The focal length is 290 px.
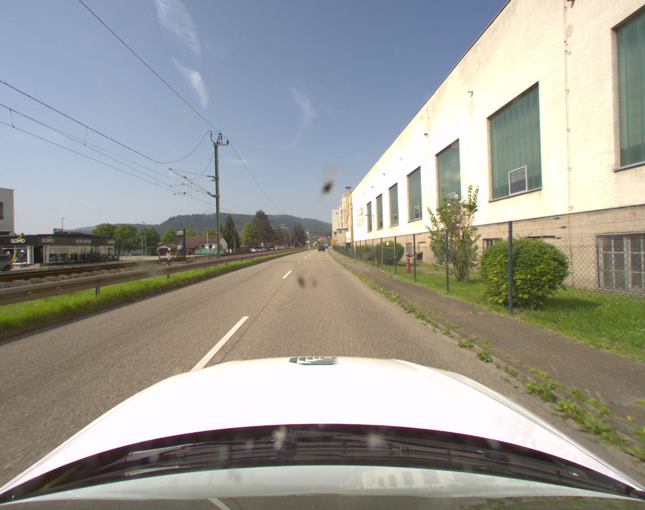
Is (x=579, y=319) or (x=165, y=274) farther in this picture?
(x=165, y=274)

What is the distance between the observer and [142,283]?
10.2m

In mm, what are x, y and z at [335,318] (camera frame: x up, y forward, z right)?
(-1319, 6275, 245)

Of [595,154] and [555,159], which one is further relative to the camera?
[555,159]

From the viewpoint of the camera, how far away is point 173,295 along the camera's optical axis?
9.19 m

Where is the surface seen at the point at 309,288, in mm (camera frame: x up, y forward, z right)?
(-1204, 10653, -507)

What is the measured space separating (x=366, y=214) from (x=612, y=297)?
116 feet

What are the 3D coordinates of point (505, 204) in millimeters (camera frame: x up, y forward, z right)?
(2173, 13135, 7908)

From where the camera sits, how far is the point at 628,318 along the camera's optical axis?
18.0 ft

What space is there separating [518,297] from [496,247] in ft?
3.69

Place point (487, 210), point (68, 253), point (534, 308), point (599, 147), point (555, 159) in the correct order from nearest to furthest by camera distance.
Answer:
point (534, 308) < point (599, 147) < point (555, 159) < point (487, 210) < point (68, 253)

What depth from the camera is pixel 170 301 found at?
27.2 feet

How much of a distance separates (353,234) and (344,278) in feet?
135

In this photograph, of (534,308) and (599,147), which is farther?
(599,147)

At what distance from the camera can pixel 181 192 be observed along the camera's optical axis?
26817 millimetres

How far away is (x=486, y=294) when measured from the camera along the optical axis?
23.6 feet

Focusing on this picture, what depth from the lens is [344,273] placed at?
1646cm

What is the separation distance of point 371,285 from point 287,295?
11.9 feet

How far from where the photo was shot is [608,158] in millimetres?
8746

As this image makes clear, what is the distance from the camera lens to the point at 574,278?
1002 centimetres

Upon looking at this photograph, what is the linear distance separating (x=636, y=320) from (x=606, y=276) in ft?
16.7

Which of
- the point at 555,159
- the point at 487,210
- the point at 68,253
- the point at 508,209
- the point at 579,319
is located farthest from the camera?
the point at 68,253

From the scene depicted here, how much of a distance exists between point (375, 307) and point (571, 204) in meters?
7.89
